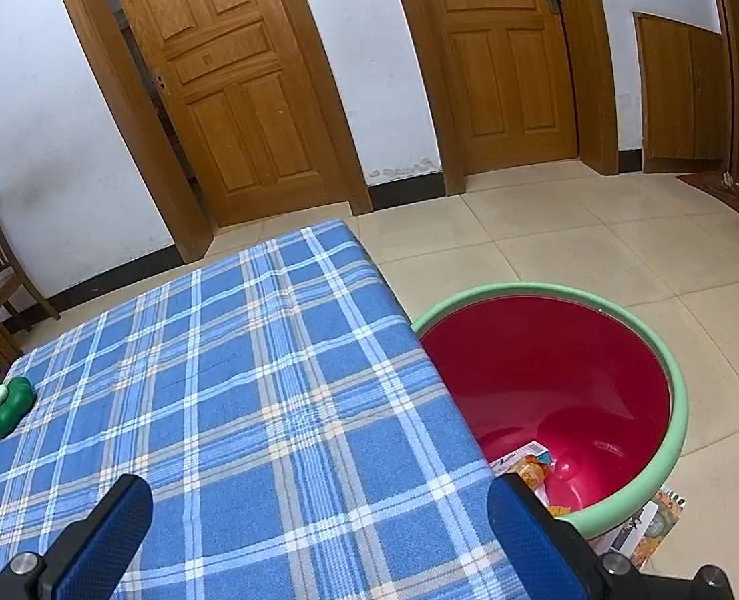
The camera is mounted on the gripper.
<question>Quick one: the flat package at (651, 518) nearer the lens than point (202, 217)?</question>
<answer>yes</answer>
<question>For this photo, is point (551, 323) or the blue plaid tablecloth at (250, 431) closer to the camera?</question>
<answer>The blue plaid tablecloth at (250, 431) is nearer the lens.</answer>
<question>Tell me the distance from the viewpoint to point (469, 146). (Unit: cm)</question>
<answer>Looks like 195.1 cm.</answer>
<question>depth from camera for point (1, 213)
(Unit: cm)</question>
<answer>Roughly 156.0 cm from the viewpoint.</answer>
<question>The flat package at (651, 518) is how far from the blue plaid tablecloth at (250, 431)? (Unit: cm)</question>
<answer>About 47.3 cm, straight-line.</answer>
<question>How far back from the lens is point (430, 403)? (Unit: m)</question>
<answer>That's 0.252 m.</answer>
